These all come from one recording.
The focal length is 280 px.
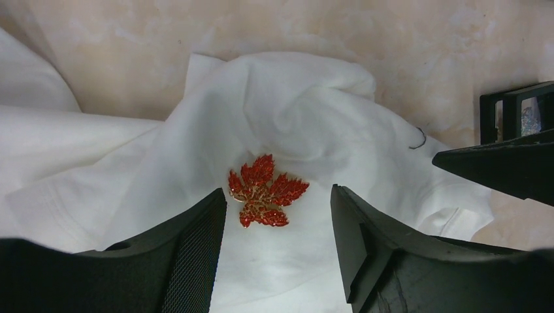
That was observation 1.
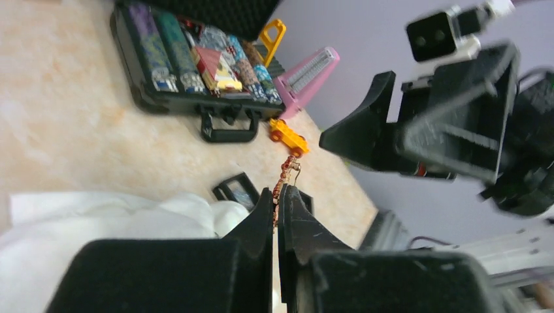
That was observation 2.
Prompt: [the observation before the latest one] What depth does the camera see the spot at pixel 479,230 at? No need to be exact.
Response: 28 centimeters

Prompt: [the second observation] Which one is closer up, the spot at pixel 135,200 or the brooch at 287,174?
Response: the brooch at 287,174

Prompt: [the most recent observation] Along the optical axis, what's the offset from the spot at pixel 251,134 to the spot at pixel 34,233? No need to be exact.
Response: -32 centimeters

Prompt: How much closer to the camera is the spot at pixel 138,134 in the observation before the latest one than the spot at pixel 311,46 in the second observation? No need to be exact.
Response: 69 centimeters

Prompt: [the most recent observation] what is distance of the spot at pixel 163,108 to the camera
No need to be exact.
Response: 45 centimeters

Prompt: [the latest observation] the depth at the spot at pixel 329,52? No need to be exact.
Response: 64 centimeters

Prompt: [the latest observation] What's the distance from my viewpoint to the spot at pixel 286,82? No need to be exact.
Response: 70 centimeters

